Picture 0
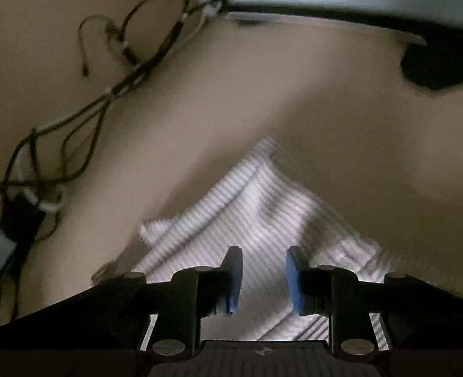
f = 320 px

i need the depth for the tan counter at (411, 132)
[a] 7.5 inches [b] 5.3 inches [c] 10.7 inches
a
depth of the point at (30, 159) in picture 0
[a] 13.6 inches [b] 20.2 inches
a
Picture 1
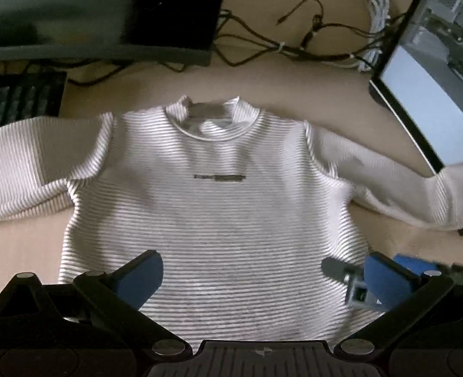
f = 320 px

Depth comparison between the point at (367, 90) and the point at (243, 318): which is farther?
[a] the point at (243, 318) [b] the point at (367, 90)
b
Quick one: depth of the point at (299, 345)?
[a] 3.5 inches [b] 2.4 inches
b
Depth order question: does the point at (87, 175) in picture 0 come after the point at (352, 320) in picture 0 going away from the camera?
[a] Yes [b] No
a
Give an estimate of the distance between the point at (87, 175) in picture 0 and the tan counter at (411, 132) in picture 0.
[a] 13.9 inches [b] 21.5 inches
a
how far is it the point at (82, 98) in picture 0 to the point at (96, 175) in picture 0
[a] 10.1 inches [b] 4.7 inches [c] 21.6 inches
b
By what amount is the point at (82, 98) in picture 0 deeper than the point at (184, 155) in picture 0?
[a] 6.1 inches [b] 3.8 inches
b
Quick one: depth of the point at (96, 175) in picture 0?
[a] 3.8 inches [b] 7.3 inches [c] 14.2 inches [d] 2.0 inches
c
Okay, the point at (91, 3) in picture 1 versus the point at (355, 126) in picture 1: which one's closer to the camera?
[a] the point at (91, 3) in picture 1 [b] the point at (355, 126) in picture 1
a
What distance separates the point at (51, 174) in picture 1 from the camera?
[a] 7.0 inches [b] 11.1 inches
b
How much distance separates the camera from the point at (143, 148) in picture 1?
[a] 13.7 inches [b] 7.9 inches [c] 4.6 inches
a
